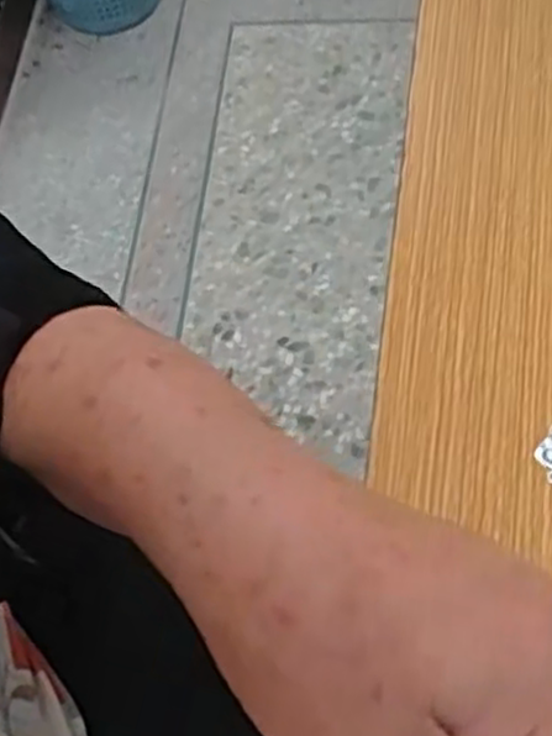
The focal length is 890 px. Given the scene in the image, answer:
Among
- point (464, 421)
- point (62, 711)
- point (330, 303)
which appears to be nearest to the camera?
point (464, 421)

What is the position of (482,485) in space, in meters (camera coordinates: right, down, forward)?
(0.069, 0.039, 0.293)

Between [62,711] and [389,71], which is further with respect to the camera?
[389,71]

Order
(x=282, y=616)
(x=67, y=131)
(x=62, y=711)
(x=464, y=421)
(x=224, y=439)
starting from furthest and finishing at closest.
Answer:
1. (x=67, y=131)
2. (x=62, y=711)
3. (x=464, y=421)
4. (x=224, y=439)
5. (x=282, y=616)

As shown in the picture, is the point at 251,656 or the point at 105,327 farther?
the point at 105,327

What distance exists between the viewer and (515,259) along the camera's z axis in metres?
0.327

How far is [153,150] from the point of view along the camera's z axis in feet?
4.671

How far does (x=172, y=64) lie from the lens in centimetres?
151.7

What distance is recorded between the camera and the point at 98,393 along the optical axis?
231 millimetres

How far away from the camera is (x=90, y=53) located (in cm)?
155.3

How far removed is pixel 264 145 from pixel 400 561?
49.55 inches

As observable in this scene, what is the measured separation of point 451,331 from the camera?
317mm

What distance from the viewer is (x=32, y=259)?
0.980 ft

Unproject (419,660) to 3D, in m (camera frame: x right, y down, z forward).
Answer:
(0.031, 0.063, 0.193)

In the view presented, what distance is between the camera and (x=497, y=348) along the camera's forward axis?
0.311 metres

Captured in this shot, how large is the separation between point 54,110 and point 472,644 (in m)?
1.396

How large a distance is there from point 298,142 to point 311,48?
209mm

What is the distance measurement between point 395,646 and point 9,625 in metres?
0.234

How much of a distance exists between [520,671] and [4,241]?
213 mm

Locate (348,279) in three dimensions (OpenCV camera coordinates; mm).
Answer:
(103, -125, 1236)

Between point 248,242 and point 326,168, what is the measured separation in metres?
0.169

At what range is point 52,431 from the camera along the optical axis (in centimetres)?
24.0

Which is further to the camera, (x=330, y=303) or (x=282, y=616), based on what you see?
(x=330, y=303)
